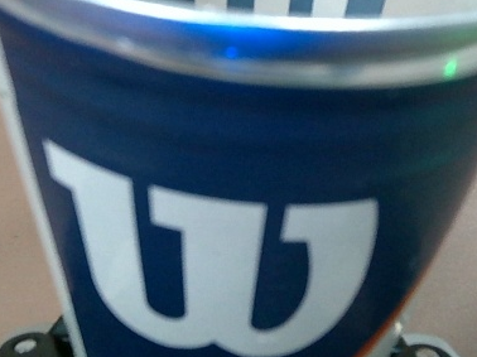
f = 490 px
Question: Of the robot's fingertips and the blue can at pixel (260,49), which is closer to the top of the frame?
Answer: the blue can at pixel (260,49)

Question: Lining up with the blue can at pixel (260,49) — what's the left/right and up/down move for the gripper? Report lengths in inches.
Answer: right: 0.4 inches, up: 3.2 inches

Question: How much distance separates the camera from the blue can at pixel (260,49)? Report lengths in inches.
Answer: 2.5 inches

